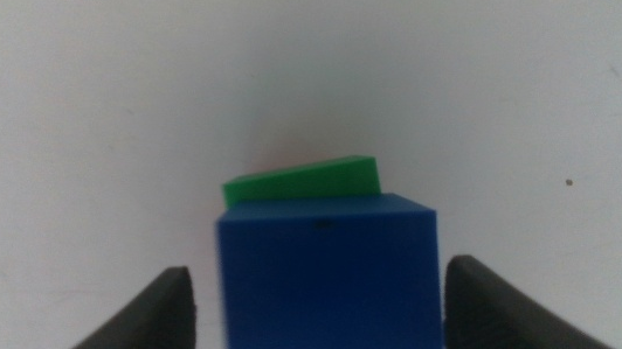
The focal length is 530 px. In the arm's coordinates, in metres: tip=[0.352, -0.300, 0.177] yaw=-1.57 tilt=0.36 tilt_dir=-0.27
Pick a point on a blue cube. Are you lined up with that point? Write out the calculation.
Blue cube: at (330, 295)
Where the gripper would land: (324, 304)
Gap right in the picture: about 0.001 m
Gap up in the picture: about 0.004 m
Picture right, in the arm's axes = (cos(yaw), sin(yaw)) = (cos(-1.57), sin(-1.57)) = (0.001, -1.000)
Picture up, in the arm's axes = (-sin(yaw), cos(yaw)) = (1.000, 0.001)
Move = gap right * picture right + gap up * picture up = 0.001 * (0.001, -1.000) + 0.004 * (1.000, 0.001) = (0.004, -0.001) m
Goal = tip + move = (0.352, -0.300) + (0.004, -0.001) = (0.356, -0.301) m
Distance to move = sqrt(0.004^2 + (-0.001)^2) = 0.004 m
Lined up (within 0.02 m)? 0.004 < 0.02, so yes
